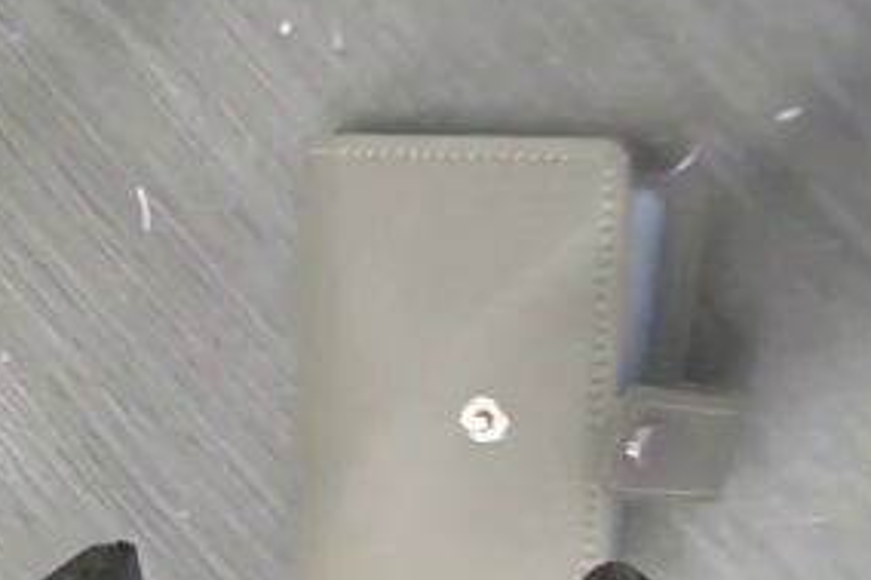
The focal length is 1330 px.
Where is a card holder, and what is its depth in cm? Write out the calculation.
Location: (479, 425)
Endpoints: (294, 411), (736, 418)
Size in the image = √((736 - 294)² + (418 - 411)²) = 442 px
Actual size ≈ 8.6 cm
Distance = focal length × actual size / size in the image = 1330 × 8.6 / 442 = 25.9 cm
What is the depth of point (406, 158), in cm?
25.0
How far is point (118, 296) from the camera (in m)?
0.302
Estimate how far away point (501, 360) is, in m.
0.251
